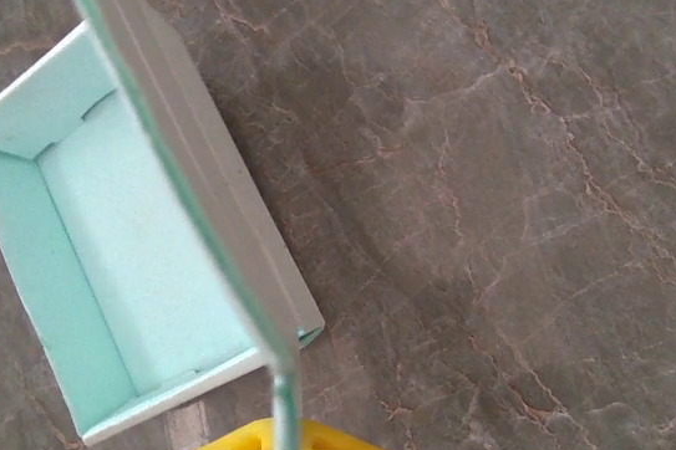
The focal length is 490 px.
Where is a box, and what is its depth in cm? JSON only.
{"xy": [157, 279], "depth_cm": 23.1}
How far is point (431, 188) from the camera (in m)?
0.204
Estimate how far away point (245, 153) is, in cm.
23.0
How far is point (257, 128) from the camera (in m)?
0.229
